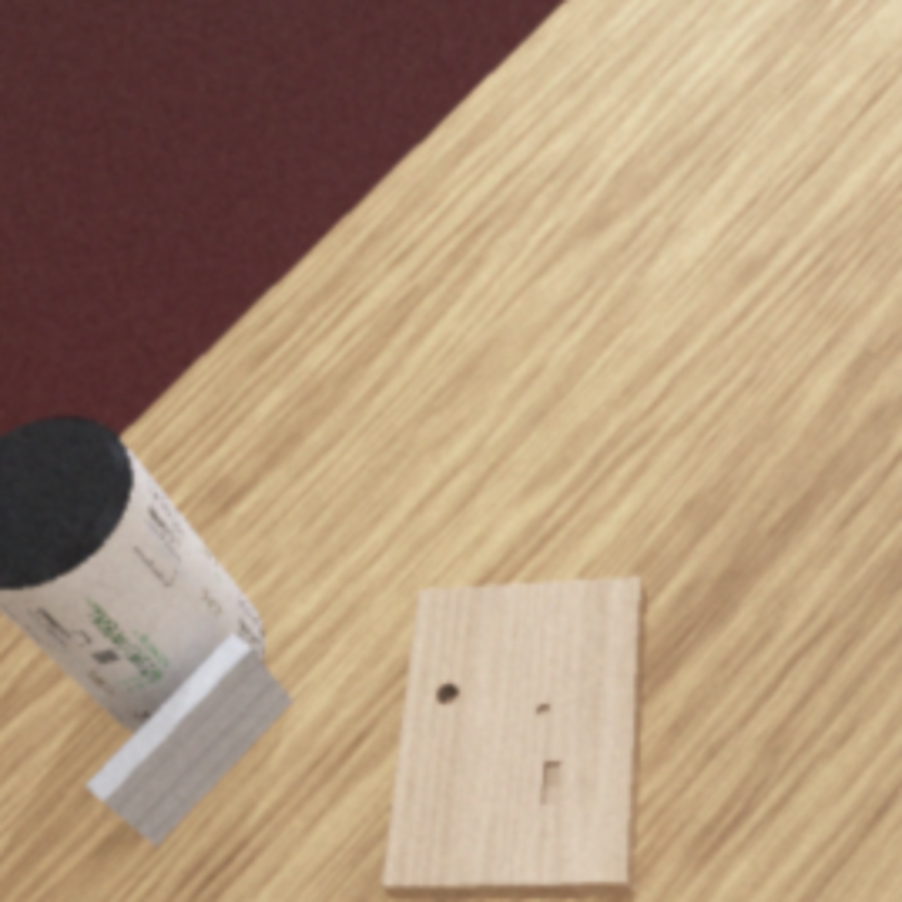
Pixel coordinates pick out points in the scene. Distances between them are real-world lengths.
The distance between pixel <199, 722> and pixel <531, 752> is 11.7 cm.
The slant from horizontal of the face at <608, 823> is 1°.
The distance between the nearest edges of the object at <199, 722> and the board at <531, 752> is 4.8 cm.
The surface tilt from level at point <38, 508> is 0°.
